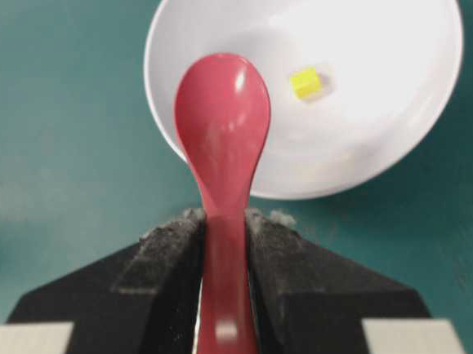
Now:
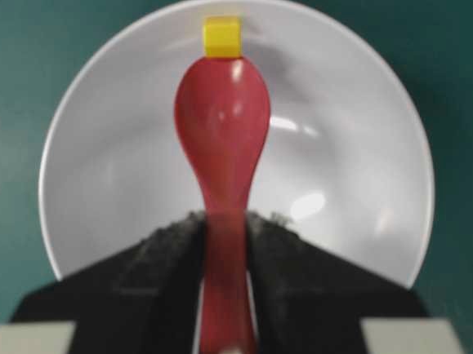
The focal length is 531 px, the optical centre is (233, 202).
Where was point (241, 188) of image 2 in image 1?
moved
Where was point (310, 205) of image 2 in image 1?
[362, 91]
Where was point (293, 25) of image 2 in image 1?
out of view
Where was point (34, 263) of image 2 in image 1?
[129, 163]
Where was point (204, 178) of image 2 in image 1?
moved
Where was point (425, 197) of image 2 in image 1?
[454, 32]
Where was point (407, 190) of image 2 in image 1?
[440, 38]
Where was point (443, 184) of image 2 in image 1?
out of view
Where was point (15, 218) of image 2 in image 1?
[116, 129]
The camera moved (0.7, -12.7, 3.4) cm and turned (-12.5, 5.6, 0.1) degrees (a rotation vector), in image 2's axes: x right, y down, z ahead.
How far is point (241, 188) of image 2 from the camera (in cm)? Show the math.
Match in image 1: it moved, so can't triangulate
Depth by eye ≈ 17.1 cm
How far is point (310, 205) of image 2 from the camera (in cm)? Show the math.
Match in image 1: (362, 91)
Lens distortion: small
Without the rotation = (362, 91) rotated by (12.5, -5.6, -0.1) degrees = (315, -35)
Parallax in y = -35 - 205 = -240 px
Pixels from centre = -35 - 202 = -237 px
Depth = (focal length × move down - pixels from centre × move ahead) / parallax = (531 × (-12.7) - (-237) × 3.4) / (-240) = (-6743.7 - (-805.8)) / (-240) = -5937.9 / (-240) = 24.7 cm
